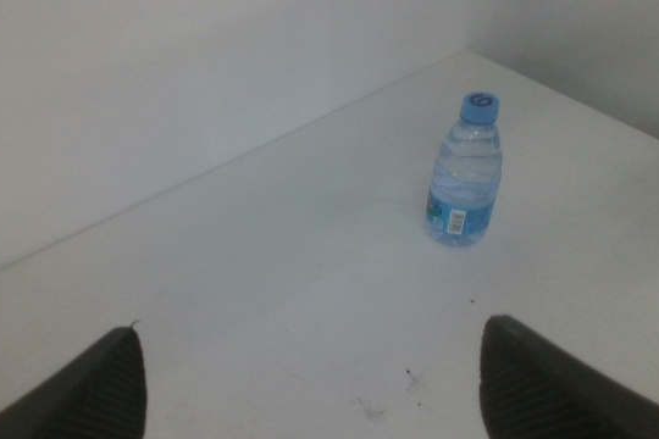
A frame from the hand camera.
claw tip to the bottle seen at (468, 165) distance:
419mm
